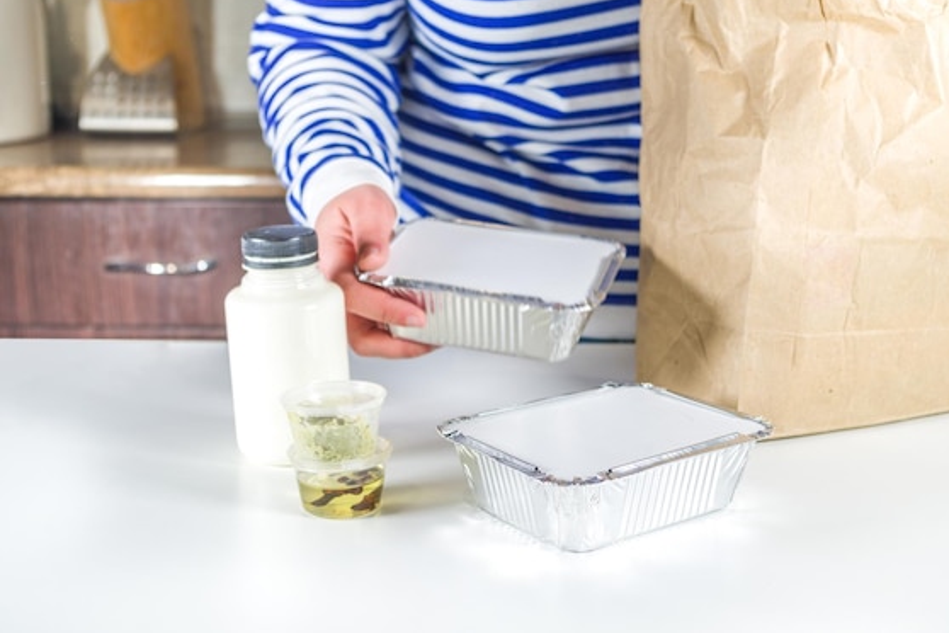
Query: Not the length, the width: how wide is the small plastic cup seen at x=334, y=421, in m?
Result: About 0.04 metres.
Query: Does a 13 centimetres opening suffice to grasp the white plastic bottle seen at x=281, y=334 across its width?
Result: Yep.
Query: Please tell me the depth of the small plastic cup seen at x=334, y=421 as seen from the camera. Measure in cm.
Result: About 102 centimetres.
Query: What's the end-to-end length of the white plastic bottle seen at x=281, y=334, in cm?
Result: About 12 centimetres.
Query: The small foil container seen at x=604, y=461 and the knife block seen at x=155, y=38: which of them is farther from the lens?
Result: The knife block.
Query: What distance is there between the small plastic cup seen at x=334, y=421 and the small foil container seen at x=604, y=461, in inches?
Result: About 5 inches.
